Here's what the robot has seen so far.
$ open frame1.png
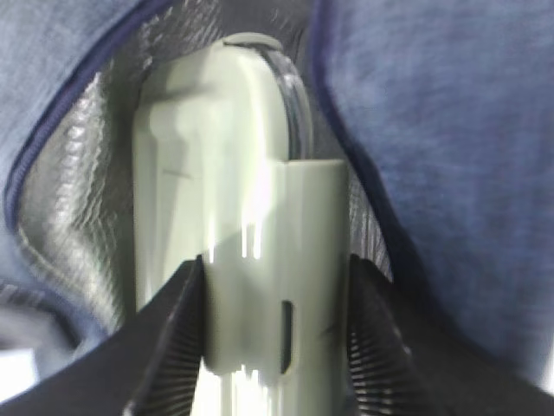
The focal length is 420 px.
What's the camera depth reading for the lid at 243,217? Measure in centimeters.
Approximately 8.9 centimetres.
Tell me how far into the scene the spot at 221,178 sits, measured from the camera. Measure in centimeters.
It's 9.1 centimetres away.
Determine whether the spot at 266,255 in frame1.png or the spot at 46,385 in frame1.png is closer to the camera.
Looks like the spot at 46,385 in frame1.png.
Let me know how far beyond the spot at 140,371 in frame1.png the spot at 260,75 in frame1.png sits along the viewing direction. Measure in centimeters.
The spot at 260,75 in frame1.png is 2.3 centimetres farther back.
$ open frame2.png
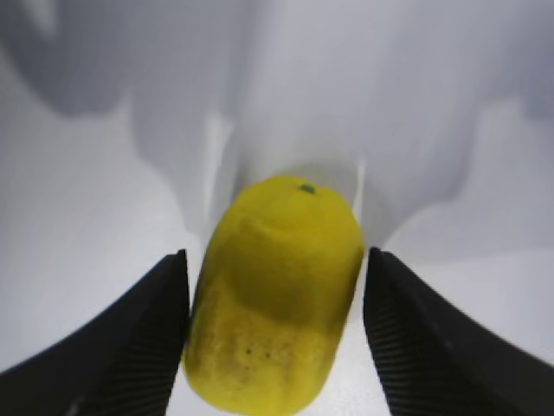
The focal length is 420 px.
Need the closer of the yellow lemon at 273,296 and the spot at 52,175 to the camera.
That's the yellow lemon at 273,296.
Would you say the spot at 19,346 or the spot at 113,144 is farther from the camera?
The spot at 19,346 is deeper.
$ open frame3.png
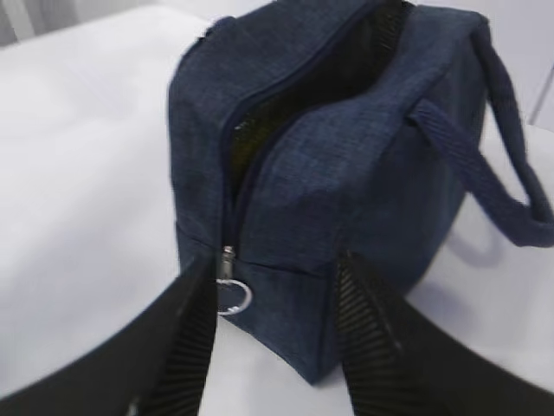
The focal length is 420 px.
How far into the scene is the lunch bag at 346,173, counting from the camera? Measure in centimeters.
Somewhere near 18.5 centimetres.
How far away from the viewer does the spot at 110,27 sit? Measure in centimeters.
The depth is 74.4 centimetres.
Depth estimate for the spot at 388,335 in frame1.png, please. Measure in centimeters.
The depth is 7.9 centimetres.
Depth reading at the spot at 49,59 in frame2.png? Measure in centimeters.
I'd estimate 14.3 centimetres.
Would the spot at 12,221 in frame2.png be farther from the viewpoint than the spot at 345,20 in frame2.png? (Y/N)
Y.
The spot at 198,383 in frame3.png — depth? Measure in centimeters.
That's 9.9 centimetres.
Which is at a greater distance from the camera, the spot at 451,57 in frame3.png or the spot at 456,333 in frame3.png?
My answer is the spot at 456,333 in frame3.png.
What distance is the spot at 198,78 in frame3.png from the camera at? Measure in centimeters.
21.0 centimetres from the camera.
